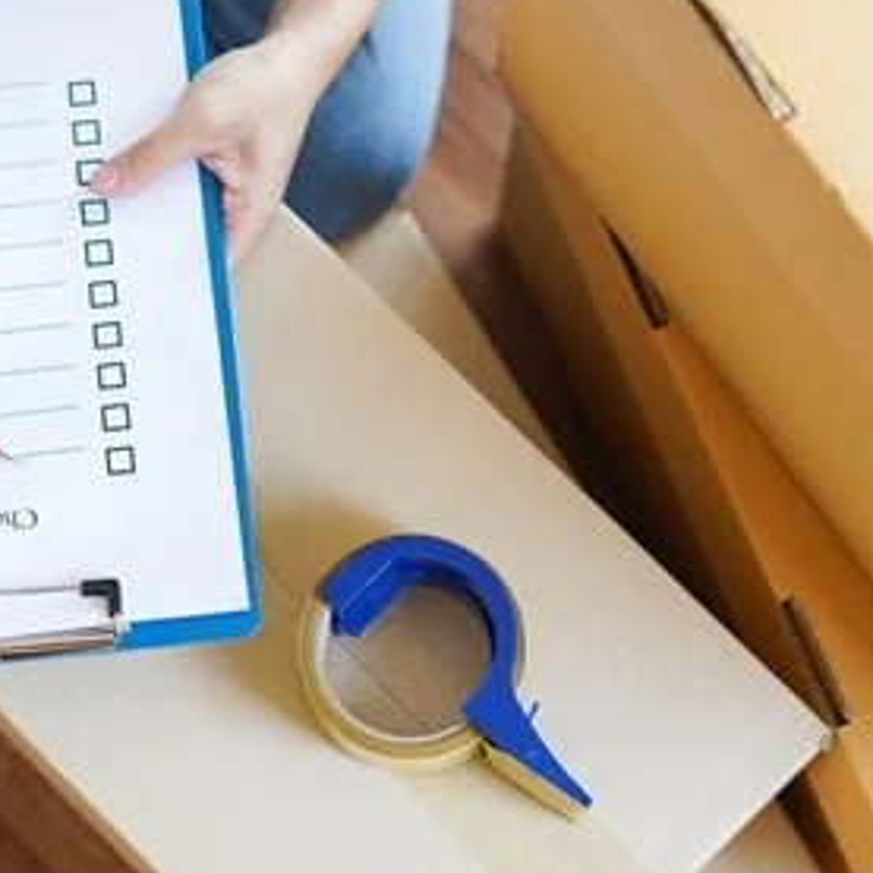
gripper aperture needed for the clear packing tape roll seen at [486, 698]? I need it in cm. A rough figure will do.
Answer: approximately 10 centimetres
Tell me the actual length of the clear packing tape roll seen at [486, 698]. I need it in cm. A rough figure will do.
Answer: approximately 15 centimetres
Distance of the clear packing tape roll seen at [486, 698] relative to the checklist paper seen at [7, 323]? I need it in cm. A rough figure will do.
Answer: approximately 26 centimetres
